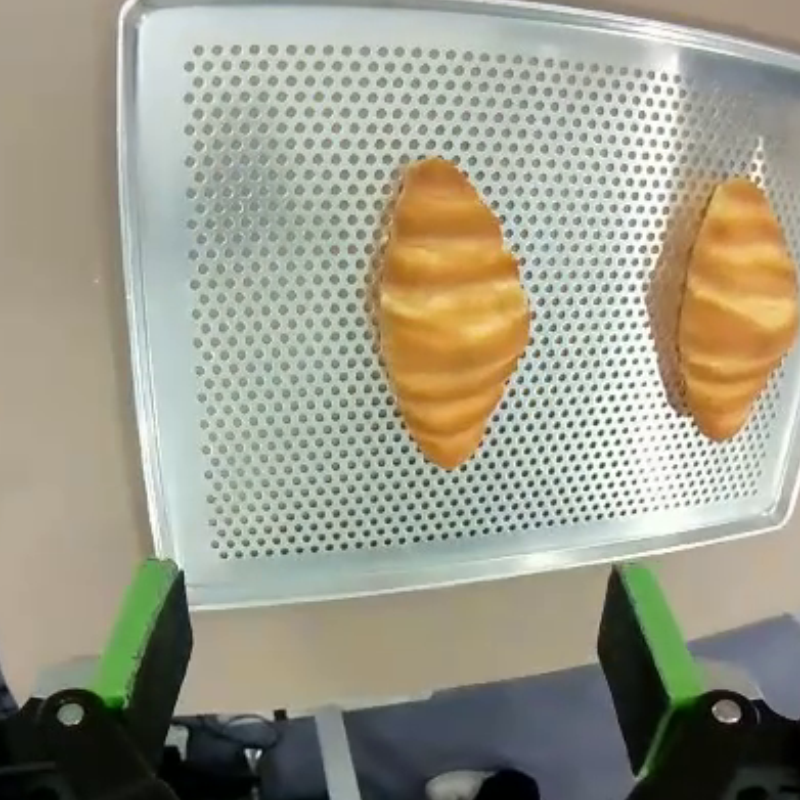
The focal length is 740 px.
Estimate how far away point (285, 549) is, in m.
0.39
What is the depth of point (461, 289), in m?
0.31
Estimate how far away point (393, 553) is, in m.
0.40
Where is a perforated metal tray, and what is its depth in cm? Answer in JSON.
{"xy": [277, 105], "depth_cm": 30.9}
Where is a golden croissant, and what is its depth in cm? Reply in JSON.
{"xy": [449, 303], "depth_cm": 31.1}
